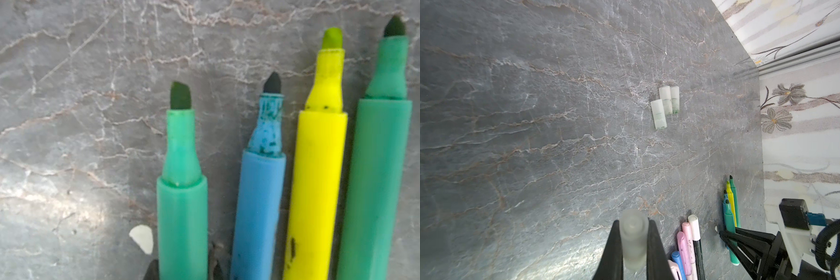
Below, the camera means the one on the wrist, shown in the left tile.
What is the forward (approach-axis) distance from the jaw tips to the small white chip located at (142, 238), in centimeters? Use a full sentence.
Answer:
Depth-wise, along the approach, the small white chip located at (142, 238) lies in front of the fingers by 0.9cm.
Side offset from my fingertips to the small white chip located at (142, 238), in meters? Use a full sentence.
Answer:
Compared with the fingertips, the small white chip located at (142, 238) sits off to the side by 0.015m to the left.
